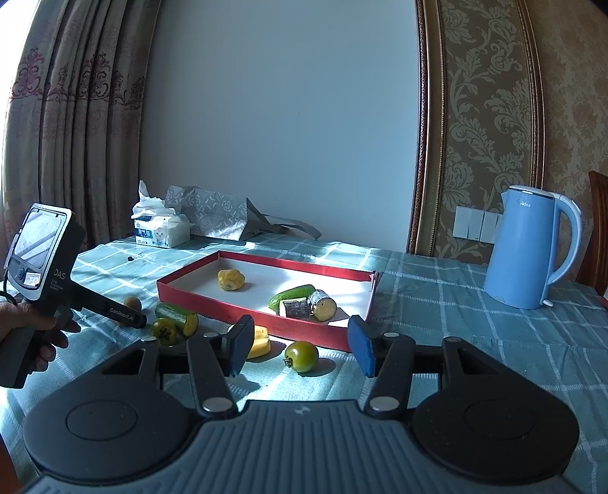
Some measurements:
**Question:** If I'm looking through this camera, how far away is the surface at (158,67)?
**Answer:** Around 1038 mm.

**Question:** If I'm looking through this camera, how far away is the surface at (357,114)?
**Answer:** Around 816 mm.

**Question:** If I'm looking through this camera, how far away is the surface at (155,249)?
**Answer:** Around 633 mm.

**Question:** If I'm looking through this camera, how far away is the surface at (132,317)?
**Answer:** Around 270 mm.

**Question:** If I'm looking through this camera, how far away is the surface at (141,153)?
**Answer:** Around 1189 mm.

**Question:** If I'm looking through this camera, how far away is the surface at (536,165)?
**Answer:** Around 578 mm.

